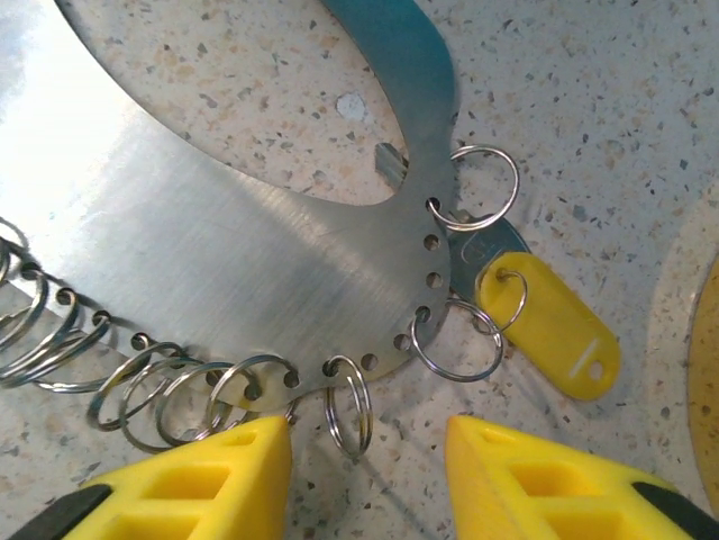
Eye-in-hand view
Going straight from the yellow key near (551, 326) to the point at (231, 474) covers 9.0 centimeters.
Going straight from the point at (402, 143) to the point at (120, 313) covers 8.3 centimeters.
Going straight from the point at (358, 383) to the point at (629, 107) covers 11.4 centimeters.
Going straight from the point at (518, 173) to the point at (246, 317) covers 8.3 centimeters.
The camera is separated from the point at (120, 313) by 10.5 centimeters.
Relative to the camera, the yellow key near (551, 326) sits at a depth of 12.0 centimeters.
